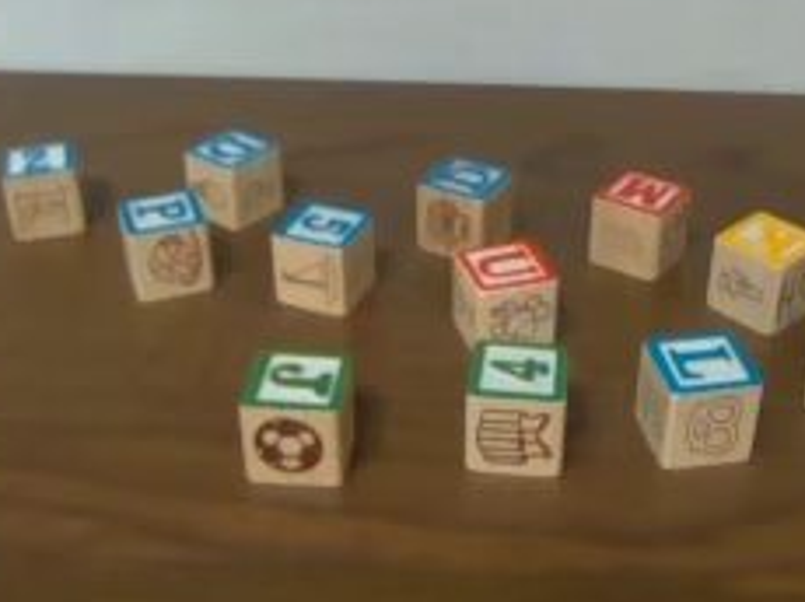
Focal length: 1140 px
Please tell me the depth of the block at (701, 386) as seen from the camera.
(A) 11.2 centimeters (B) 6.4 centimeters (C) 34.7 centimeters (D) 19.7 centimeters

(C) 34.7 centimeters

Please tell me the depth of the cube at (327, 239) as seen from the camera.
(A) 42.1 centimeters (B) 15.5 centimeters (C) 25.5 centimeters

(A) 42.1 centimeters

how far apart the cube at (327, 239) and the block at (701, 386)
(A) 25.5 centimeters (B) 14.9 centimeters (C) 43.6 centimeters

(B) 14.9 centimeters

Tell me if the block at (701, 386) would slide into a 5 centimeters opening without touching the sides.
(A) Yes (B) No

(A) Yes

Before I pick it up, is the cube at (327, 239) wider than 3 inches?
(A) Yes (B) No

(B) No

